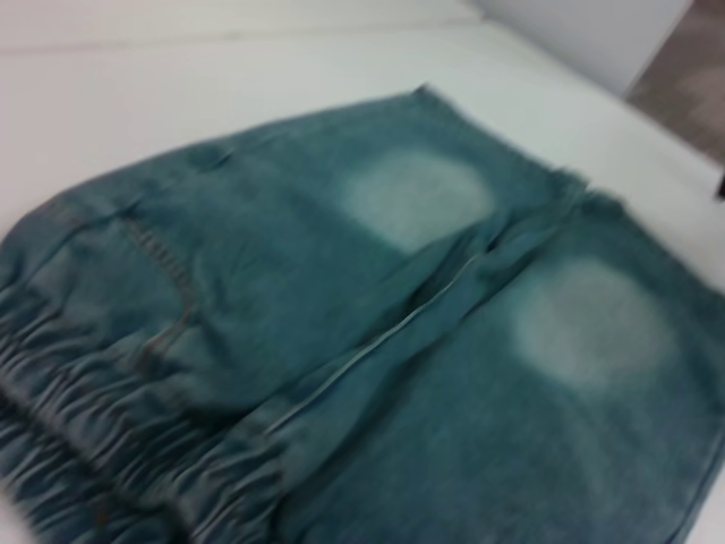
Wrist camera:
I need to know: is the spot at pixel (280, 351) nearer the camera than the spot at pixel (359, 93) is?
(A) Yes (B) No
(A) Yes
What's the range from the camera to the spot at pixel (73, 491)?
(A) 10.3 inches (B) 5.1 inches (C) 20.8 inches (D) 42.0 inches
(A) 10.3 inches
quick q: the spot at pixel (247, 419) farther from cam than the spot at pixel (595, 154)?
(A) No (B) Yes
(A) No
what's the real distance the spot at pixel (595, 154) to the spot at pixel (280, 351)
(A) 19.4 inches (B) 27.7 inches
(A) 19.4 inches
